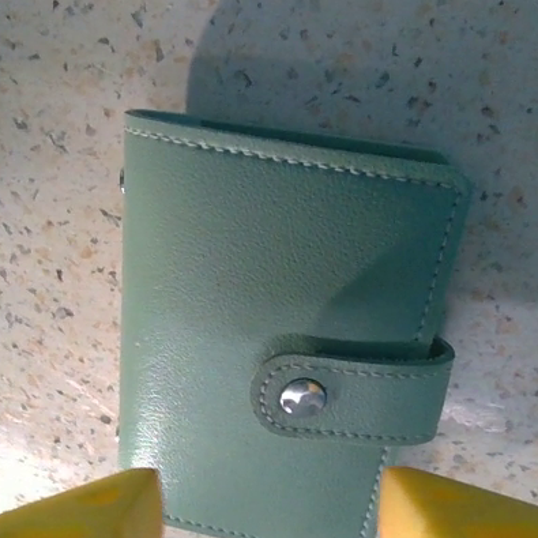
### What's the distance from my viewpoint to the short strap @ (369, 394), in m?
0.116 m.

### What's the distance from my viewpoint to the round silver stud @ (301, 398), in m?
0.116 m.

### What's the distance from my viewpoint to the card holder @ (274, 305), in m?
0.116 m.

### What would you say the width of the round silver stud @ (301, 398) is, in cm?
Just about 1.0 cm.

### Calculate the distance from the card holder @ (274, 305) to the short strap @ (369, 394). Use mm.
Close to 28 mm.

